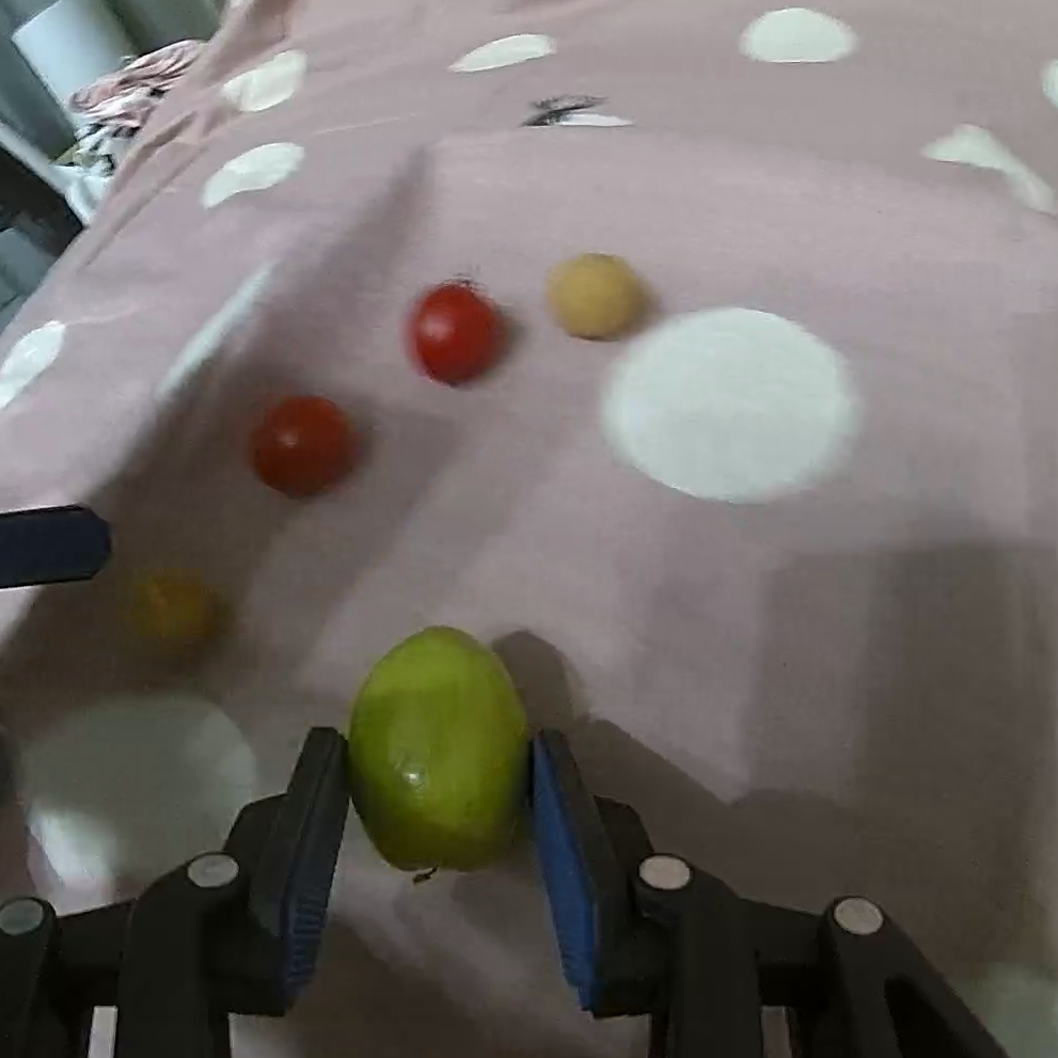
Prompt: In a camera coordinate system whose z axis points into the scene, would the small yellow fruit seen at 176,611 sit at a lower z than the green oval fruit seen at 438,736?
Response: No

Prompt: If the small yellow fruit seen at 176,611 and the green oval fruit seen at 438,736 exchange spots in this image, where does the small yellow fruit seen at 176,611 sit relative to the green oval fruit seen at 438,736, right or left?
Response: Right

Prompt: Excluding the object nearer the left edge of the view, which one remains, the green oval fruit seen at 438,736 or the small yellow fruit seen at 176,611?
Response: The green oval fruit

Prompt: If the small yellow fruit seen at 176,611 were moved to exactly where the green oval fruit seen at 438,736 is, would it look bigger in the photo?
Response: Yes

